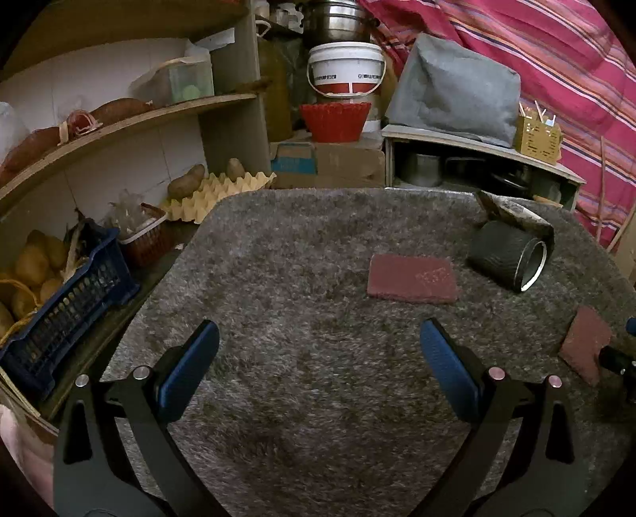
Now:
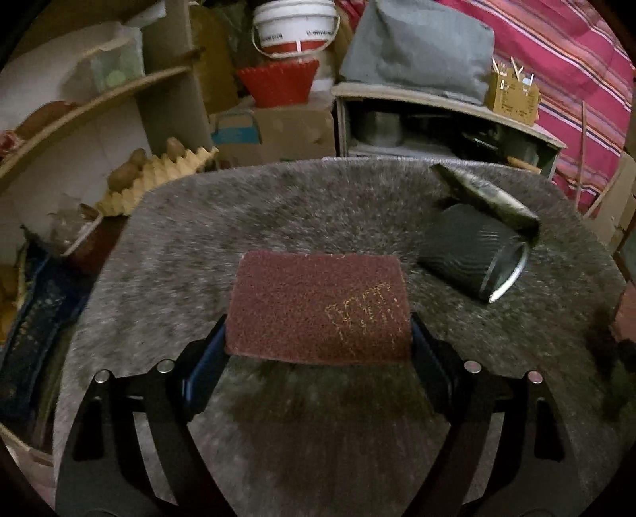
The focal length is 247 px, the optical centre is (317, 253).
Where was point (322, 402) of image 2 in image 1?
[408, 352]
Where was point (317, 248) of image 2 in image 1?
[391, 250]
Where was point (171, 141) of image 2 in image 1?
[234, 161]
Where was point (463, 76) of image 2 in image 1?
[495, 121]
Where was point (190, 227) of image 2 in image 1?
[279, 227]
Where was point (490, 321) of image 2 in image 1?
[522, 305]
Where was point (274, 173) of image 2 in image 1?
[348, 194]
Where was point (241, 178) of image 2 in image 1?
[320, 196]
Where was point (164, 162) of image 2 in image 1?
[223, 180]
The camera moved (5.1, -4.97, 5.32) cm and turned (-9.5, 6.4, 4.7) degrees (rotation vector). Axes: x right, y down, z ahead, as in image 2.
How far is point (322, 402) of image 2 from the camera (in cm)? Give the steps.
Match in image 1: (408, 352)
Lens distortion: too large to triangulate
Depth by eye: about 13.0 cm
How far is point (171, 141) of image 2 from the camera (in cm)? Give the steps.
Match in image 1: (234, 161)
Lens distortion: too large to triangulate
Depth by eye: about 52.9 cm
